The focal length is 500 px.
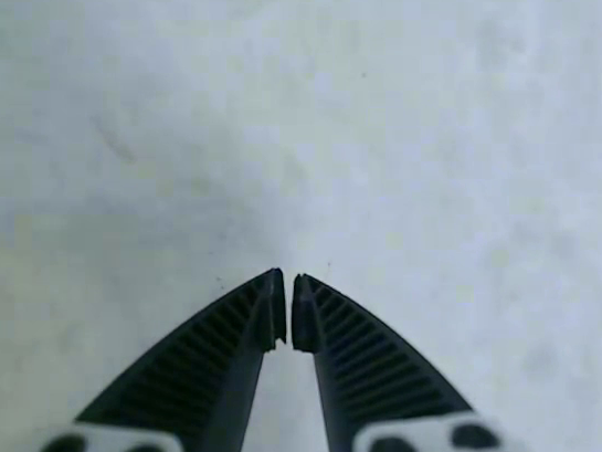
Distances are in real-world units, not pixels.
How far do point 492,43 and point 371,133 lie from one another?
3.5cm

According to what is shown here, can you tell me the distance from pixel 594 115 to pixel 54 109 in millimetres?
137

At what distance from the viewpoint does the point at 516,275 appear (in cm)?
13.5

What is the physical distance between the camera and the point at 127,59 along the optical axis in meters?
0.127

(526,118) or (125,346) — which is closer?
(526,118)

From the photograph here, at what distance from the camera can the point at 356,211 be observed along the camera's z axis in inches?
5.26

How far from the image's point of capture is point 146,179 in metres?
0.137

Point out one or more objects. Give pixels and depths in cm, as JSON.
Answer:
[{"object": "table", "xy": [386, 82], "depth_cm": 12.2}]

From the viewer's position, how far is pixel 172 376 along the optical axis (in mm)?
93

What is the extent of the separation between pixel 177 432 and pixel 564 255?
0.106 metres

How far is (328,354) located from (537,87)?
0.080 meters

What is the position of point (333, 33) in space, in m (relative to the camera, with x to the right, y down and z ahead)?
(0.008, -0.046, 0.119)

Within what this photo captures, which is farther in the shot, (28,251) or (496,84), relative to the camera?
(28,251)

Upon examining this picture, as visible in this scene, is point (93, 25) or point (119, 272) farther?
point (119, 272)

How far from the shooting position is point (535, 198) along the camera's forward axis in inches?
5.01

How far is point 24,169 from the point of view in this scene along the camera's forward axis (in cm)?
14.0

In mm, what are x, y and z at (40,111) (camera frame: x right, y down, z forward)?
(-69, -31, 134)

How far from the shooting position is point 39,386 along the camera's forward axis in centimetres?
16.6
